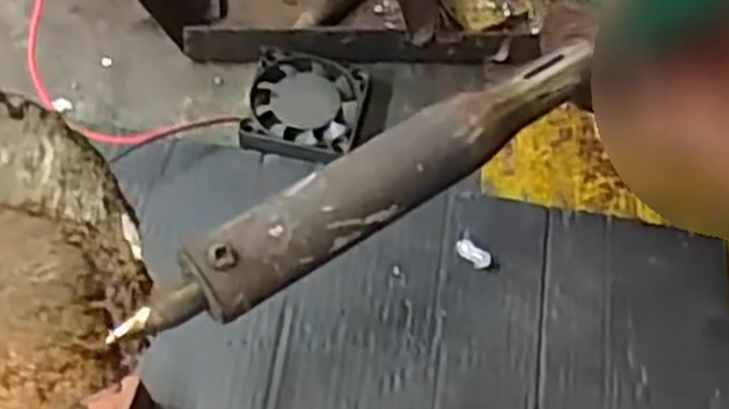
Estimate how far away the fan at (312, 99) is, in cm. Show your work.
Endpoints: (248, 93), (361, 123)
Actual size ≈ 4.2 cm
Apparent size = √((361 - 248)² + (123 - 93)²) = 117 px
Focal length ≈ 920 px
Depth = focal length × actual size / apparent size = 920 × 4.2 / 117 = 33.0 cm
